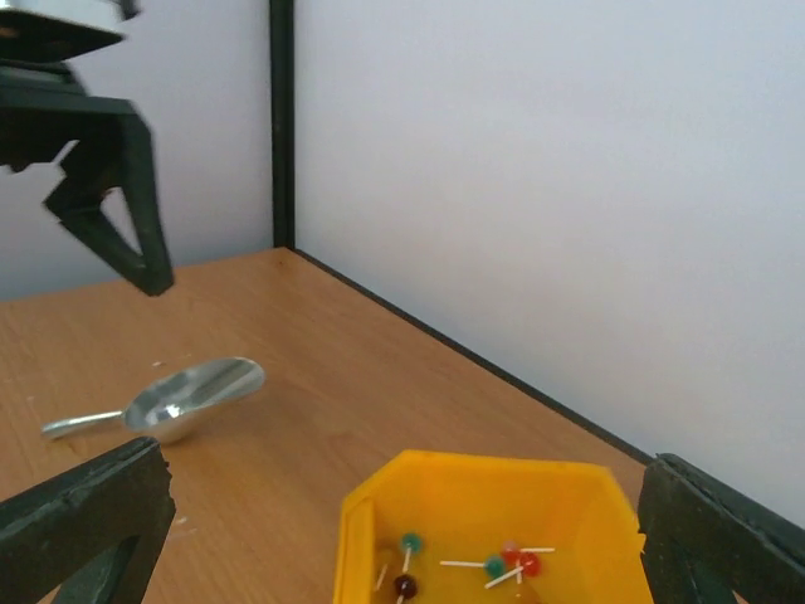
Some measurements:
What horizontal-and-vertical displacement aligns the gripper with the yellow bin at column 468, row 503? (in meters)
0.040 m right, 0.197 m down
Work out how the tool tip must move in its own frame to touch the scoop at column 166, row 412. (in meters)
0.200 m left, 0.185 m down, 0.249 m forward
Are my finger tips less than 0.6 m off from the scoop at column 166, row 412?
yes
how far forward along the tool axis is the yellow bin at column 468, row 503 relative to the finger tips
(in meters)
about 0.171 m
